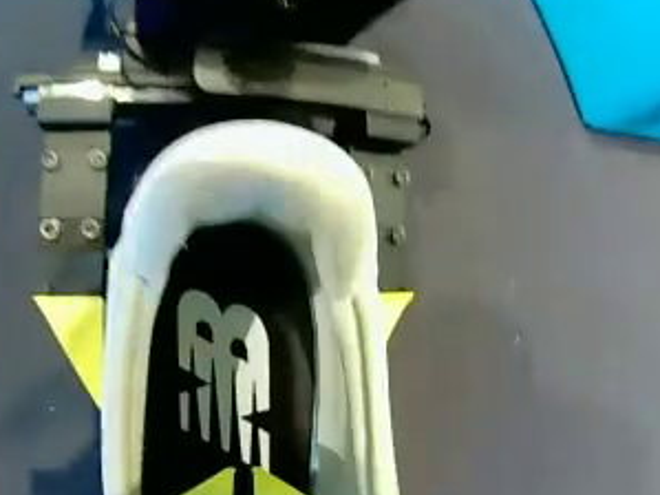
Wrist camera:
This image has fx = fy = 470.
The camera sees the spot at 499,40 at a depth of 25.6 cm.
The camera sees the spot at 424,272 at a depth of 20.8 cm.
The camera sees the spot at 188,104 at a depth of 13.2 cm.
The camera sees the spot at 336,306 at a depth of 9.7 cm.
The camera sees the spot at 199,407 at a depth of 13.4 cm.
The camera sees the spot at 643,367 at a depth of 25.0 cm.
